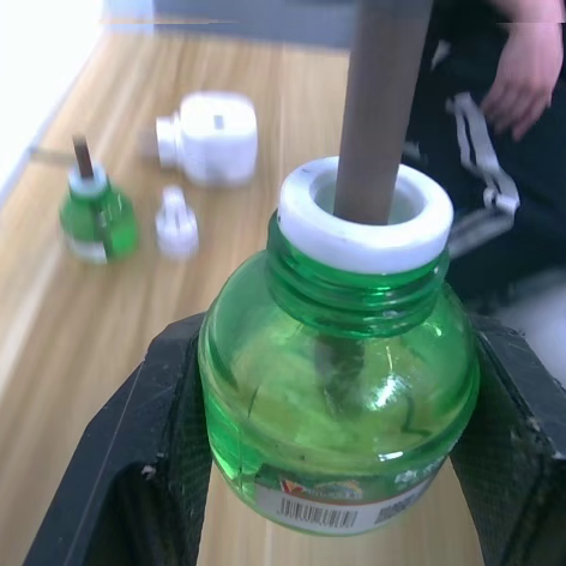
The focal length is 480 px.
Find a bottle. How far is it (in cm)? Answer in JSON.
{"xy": [337, 356], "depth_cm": 6.4}
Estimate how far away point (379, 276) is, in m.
0.06
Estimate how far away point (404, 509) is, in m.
0.07
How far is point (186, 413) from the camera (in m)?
0.07
